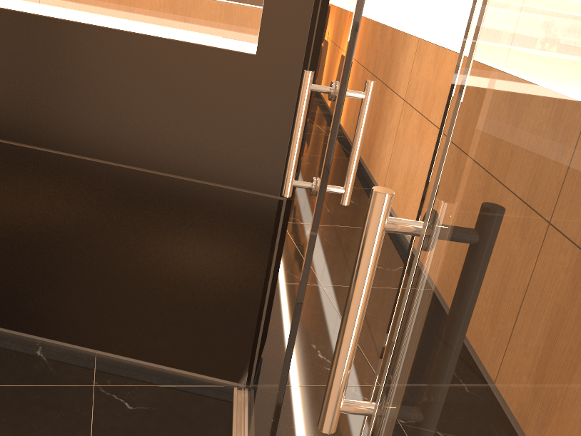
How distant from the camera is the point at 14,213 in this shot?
2624 millimetres

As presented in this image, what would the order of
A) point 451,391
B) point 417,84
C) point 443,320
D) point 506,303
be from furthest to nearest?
point 417,84 → point 443,320 → point 451,391 → point 506,303

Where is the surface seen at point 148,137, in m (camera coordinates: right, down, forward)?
(-0.55, -0.31, 2.44)

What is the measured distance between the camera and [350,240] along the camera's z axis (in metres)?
4.73

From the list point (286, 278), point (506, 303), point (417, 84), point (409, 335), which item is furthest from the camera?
point (417, 84)

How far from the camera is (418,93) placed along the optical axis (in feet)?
16.3

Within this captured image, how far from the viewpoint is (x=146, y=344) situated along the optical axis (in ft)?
9.06

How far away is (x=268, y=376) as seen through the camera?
6.57 feet

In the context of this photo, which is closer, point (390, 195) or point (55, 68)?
point (390, 195)

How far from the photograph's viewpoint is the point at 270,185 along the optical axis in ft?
8.03

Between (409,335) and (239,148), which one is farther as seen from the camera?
(239,148)

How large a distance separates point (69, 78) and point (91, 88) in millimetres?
93

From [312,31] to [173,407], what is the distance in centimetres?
160

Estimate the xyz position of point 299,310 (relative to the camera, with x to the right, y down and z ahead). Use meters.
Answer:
(0.02, 0.24, 1.65)

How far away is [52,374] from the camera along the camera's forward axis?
8.77 feet

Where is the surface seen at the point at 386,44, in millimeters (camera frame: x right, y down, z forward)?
(946, -1713, 6268)

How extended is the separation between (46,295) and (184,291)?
2.06 feet

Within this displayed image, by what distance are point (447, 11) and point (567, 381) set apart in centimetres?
461

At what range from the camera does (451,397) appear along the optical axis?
1.72ft

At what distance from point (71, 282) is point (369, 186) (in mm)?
3855

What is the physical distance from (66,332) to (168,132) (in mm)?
1061

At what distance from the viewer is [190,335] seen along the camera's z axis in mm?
2717

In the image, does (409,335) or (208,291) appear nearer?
(409,335)
